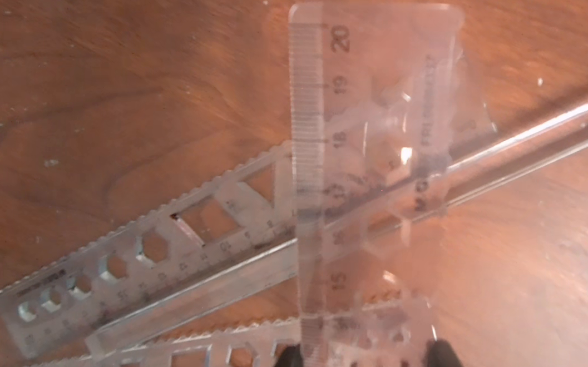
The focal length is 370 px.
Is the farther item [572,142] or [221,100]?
[221,100]

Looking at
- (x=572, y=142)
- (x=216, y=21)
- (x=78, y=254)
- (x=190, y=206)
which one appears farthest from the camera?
(x=78, y=254)

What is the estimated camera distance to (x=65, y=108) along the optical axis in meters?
0.170

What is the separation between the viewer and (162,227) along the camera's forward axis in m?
0.168

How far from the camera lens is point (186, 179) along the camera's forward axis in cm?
15.9

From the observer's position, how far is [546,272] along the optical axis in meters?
0.119

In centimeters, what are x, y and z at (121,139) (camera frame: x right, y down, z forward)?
(-6.6, -1.8, 16.5)

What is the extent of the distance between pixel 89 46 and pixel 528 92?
0.165 m

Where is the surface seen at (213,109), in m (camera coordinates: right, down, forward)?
(-0.029, -0.027, 0.148)

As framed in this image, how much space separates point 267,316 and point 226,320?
0.71 inches

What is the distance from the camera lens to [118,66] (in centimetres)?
15.8

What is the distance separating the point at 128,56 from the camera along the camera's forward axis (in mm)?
155

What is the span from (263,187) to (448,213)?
0.227 feet

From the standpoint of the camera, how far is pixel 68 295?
192 mm

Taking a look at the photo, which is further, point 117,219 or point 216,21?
point 117,219

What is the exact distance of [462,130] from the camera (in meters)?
0.118

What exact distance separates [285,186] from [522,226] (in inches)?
3.40
